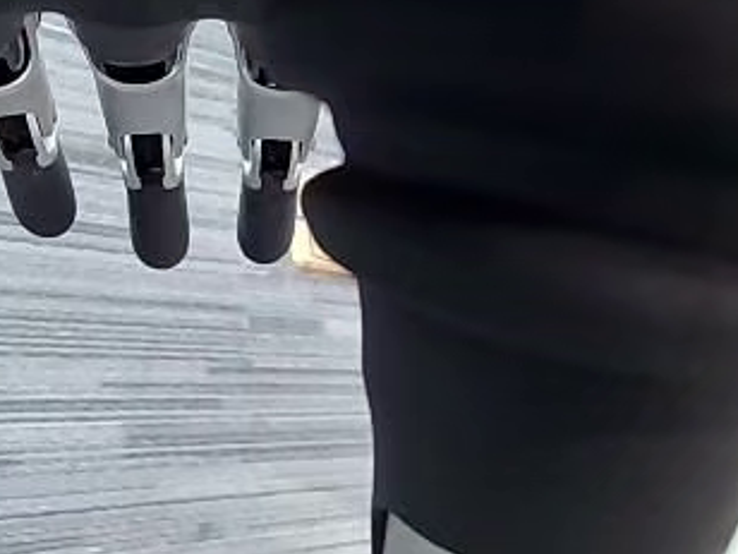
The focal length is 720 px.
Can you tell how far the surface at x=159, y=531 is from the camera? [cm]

That's 64.1 cm.

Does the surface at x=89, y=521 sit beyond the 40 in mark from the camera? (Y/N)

N

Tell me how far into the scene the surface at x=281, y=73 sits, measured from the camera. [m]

Approximately 0.068 m.

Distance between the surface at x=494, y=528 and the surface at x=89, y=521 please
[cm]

I'd say 63.4 cm.

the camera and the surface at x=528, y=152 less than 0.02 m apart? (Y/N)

N

